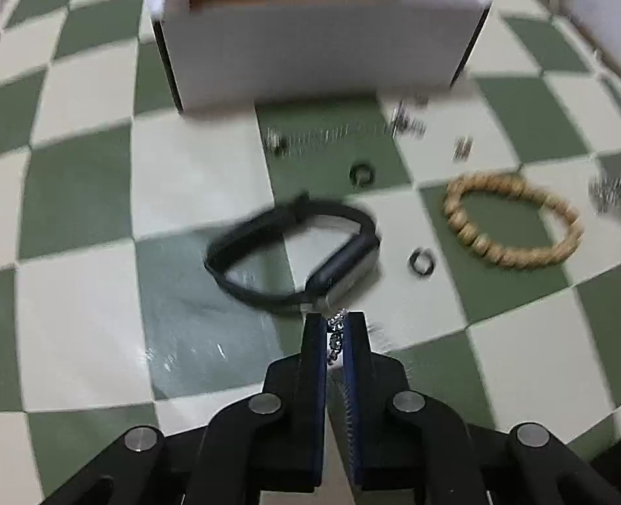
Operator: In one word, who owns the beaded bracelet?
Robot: Unknown
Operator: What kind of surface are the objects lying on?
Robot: They are lying on a surface with a green and white checkered pattern.
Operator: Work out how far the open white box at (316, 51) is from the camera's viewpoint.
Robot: Its depth is about 7.7 inches.
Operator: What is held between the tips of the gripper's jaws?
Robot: A small silvery chain
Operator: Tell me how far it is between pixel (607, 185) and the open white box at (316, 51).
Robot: Somewhere around 8.6 inches.
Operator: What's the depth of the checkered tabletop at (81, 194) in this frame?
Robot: 7.8 inches from the camera.
